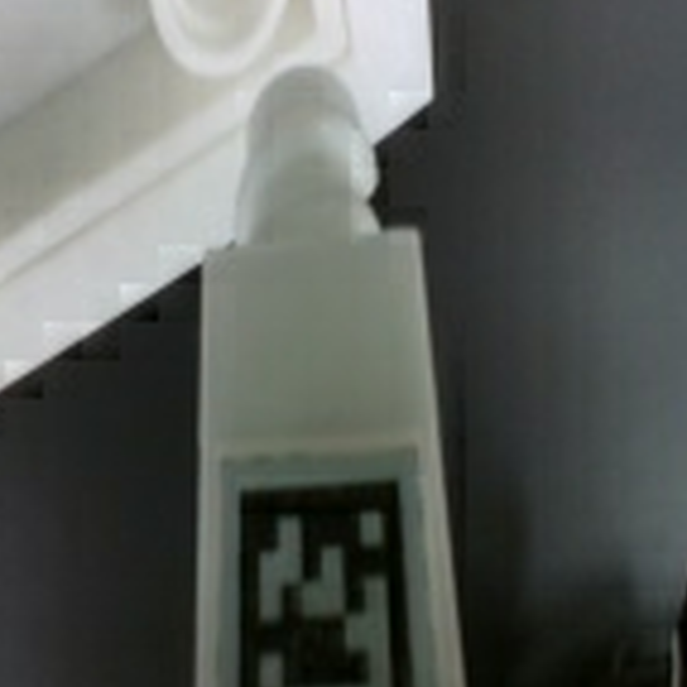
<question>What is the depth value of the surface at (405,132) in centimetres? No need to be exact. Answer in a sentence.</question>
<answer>From where the picture was taken, the surface at (405,132) is about 25 centimeters away.</answer>
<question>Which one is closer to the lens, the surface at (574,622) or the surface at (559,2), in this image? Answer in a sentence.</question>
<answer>For the surface at (574,622) versus the surface at (559,2), closer to the camera is the surface at (559,2).</answer>
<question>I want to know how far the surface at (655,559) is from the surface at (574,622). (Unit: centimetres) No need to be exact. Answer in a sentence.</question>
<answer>The straight-line distance between the surface at (655,559) and the surface at (574,622) is 5 centimeters.</answer>
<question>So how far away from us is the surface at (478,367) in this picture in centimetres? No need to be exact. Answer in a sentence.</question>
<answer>The distance from the camera to the surface at (478,367) is 33 centimeters.</answer>
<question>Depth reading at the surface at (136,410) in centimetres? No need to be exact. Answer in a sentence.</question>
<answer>Relative to the camera, the surface at (136,410) sits at a depth of 27 centimeters.</answer>
